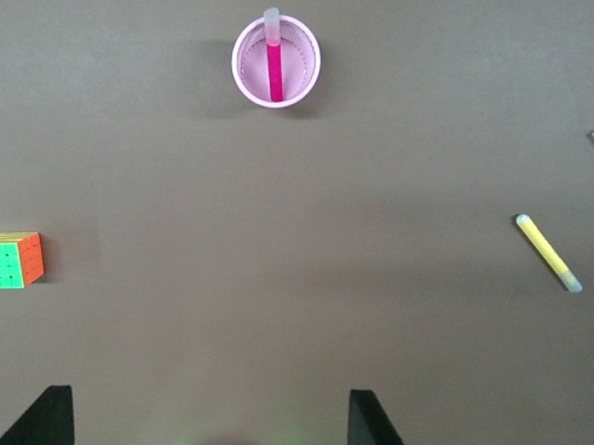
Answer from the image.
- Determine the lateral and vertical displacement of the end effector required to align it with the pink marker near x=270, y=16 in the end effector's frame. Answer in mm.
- To line the gripper up with the pink marker near x=270, y=16 in its own frame, it should move 38 mm right and 252 mm up.
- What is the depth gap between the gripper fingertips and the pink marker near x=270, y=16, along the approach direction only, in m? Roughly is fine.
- Along the tool axis, the pink marker near x=270, y=16 sits beyond the tool tip by 0.31 m.
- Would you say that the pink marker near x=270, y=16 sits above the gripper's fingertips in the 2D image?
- Yes.
